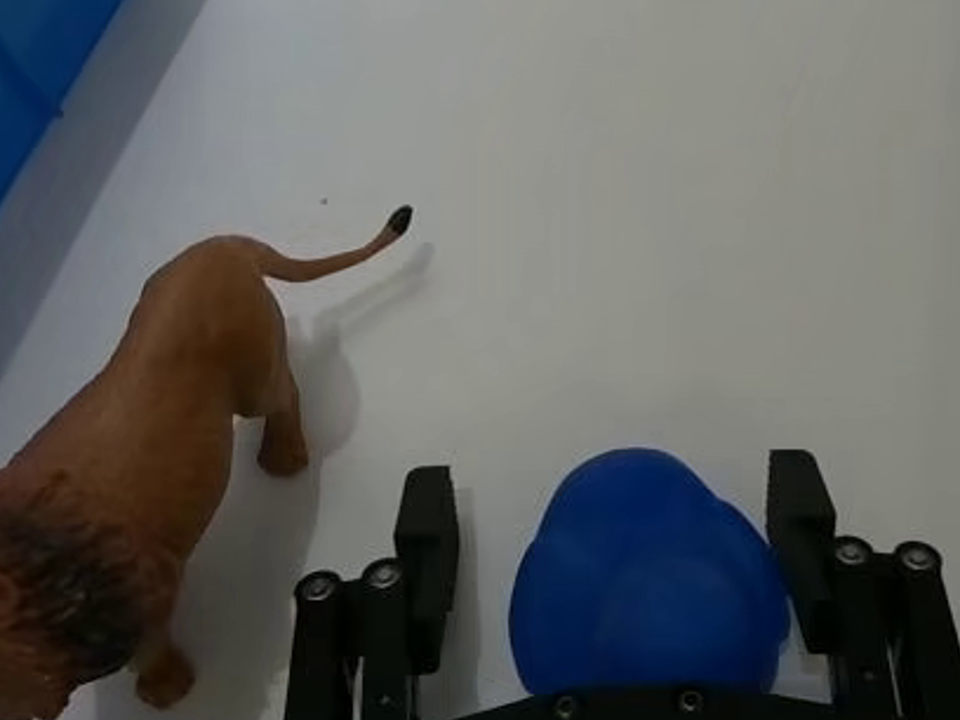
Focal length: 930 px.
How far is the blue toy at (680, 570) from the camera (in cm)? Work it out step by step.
True span ≈ 4.4 cm
Endpoints: (518, 572), (776, 569)
Apparent span = √((776 − 518)² + (572 − 569)²) = 258 px
Distance = focal length × true span / apparent span = 930 × 4.4 / 258 = 15.9 cm
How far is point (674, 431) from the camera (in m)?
0.189
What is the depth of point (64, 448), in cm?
13.0
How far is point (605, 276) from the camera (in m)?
0.205
